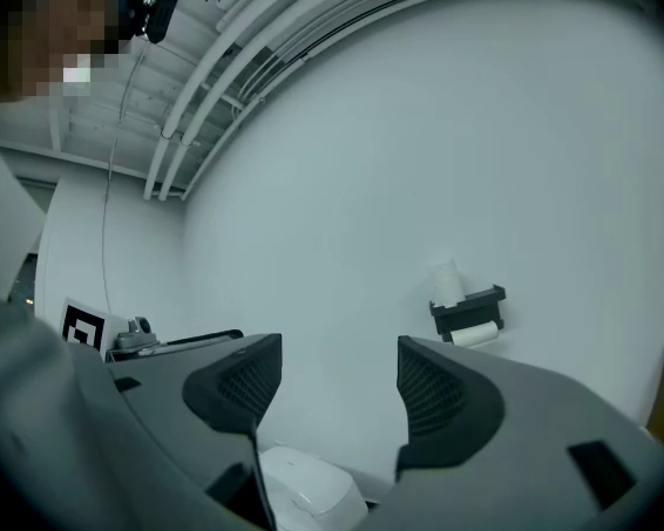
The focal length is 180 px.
Given 20 inches, is the point at 249,169 nearer the camera than that?
nope
Given 28 inches, is the point at 410,227 nearer the camera than that?
yep
Given 65 inches, is the point at 211,280 nearer the camera than that?
yep
